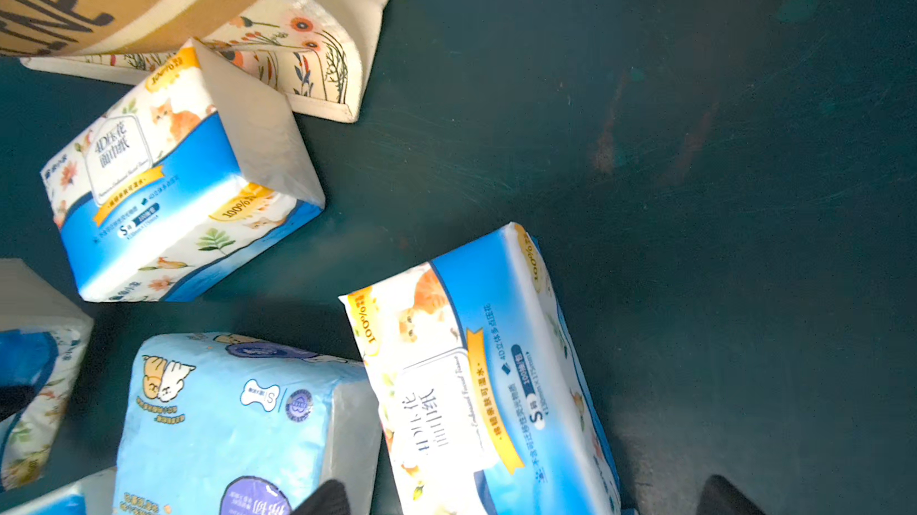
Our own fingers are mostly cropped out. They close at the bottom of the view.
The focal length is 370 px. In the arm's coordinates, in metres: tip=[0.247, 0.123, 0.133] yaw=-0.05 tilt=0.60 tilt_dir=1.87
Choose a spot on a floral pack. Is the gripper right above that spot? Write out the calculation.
Floral pack: at (183, 184)
Where the gripper would land: (548, 444)
Gap right in the image ~ -0.197 m
Gap up in the image ~ 0.113 m
Image right, in the arm's axes = (cos(yaw), sin(yaw)) = (cos(-0.05), sin(-0.05)) = (0.999, -0.050)
Image up, in the arm's axes = (-sin(yaw), cos(yaw)) = (0.050, 0.999)
Move = gap right * image right + gap up * image up = -0.197 * (0.999, -0.050) + 0.113 * (0.050, 0.999) = (-0.191, 0.123) m
Goal = tip + move = (0.247, 0.123) + (-0.191, 0.123) = (0.056, 0.246) m
Length of the move = sqrt((-0.191)**2 + 0.123**2) = 0.227 m
Lined up (within 0.02 m)? 0.227 >= 0.02, so no
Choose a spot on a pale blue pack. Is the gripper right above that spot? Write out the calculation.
Pale blue pack: at (249, 415)
Where the gripper would land: (548, 444)
Gap right in the image ~ -0.158 m
Gap up in the image ~ 0.000 m
Image right, in the arm's axes = (cos(yaw), sin(yaw)) = (cos(-0.05), sin(-0.05)) = (0.999, -0.050)
Image up, in the arm's axes = (-sin(yaw), cos(yaw)) = (0.050, 0.999)
Move = gap right * image right + gap up * image up = -0.158 * (0.999, -0.050) + 0.000 * (0.050, 0.999) = (-0.158, 0.008) m
Goal = tip + move = (0.247, 0.123) + (-0.158, 0.008) = (0.089, 0.131) m
Length of the move = sqrt((-0.158)**2 + 0.008**2) = 0.158 m
Lined up (within 0.02 m)? 0.158 >= 0.02, so no
